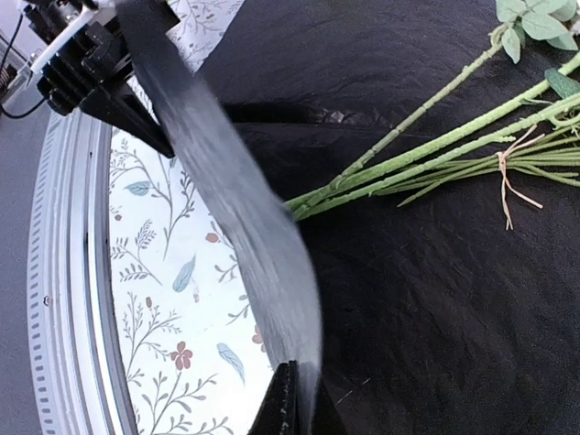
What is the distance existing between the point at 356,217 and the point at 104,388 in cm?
23.5

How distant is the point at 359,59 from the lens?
0.238 meters

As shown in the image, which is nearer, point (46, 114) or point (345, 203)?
point (345, 203)

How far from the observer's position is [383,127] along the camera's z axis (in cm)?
20.4

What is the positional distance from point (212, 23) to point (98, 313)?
349mm

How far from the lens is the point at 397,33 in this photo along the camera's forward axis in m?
0.240

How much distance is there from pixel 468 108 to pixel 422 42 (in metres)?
0.084

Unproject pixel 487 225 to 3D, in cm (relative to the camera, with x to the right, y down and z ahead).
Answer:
(12.0, 0.5, 16.3)

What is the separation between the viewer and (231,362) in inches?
7.15

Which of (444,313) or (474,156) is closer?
(444,313)

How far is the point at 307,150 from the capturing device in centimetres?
21.6

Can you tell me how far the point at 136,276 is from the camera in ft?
0.734

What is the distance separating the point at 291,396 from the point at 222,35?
0.360 m

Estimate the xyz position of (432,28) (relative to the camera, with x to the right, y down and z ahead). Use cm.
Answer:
(13.2, -17.4, 23.1)

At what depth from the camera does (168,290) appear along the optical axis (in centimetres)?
21.1

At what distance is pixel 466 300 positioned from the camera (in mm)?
153

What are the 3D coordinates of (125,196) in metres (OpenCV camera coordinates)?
(-0.149, -0.019, 0.257)

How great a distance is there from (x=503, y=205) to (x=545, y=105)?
99 millimetres

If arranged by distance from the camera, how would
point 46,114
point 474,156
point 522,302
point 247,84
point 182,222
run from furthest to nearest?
point 46,114
point 247,84
point 182,222
point 474,156
point 522,302

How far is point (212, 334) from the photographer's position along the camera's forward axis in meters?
0.191

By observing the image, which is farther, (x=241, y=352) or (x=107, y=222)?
(x=107, y=222)

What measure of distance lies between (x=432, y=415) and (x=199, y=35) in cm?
42.9

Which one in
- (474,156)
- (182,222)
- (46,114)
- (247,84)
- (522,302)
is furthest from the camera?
(46,114)
